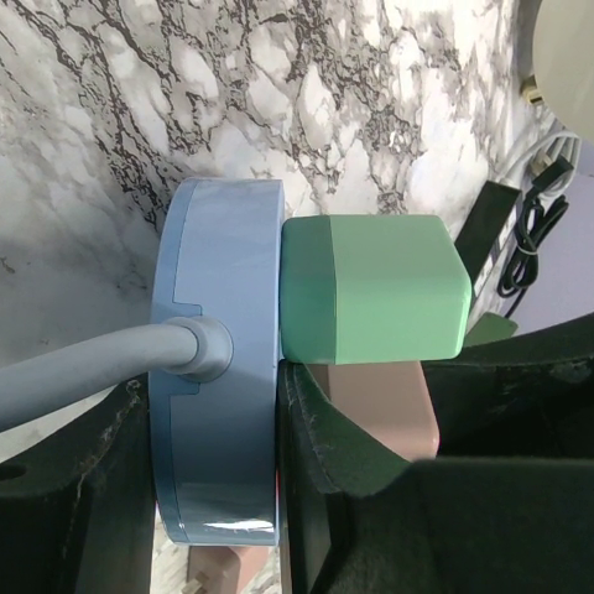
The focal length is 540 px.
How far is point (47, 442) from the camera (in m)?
0.088
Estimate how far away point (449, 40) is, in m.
0.301
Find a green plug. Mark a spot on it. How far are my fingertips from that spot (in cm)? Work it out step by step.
Where the fingertips would meet: pixel (222, 371), depth: about 14.9 cm
Green plug: pixel (376, 290), depth: about 12.7 cm
Forward = object depth - fingertip depth = 12.7 - 14.9 = -2.2 cm
Right of the fingertips: about 3.7 cm
Down from the fingertips: about -2.2 cm
Total distance = sqrt(forward^2 + right^2 + down^2) = sqrt((-2.2)^2 + 3.7^2 + (-2.2)^2) = 4.8 cm
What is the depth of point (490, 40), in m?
0.352
